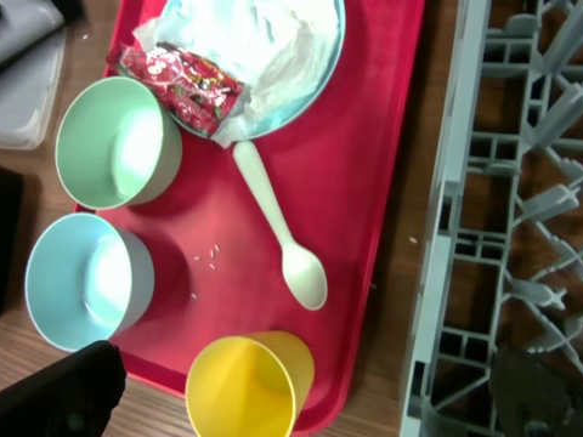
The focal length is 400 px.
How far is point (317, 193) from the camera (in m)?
0.33
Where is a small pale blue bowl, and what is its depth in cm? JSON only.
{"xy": [91, 271], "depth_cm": 38.7}
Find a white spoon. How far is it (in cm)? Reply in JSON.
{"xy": [301, 268], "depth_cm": 31.7}
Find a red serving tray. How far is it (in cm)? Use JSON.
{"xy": [328, 155], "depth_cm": 33.1}
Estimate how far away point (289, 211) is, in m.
0.34
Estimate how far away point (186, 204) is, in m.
0.37
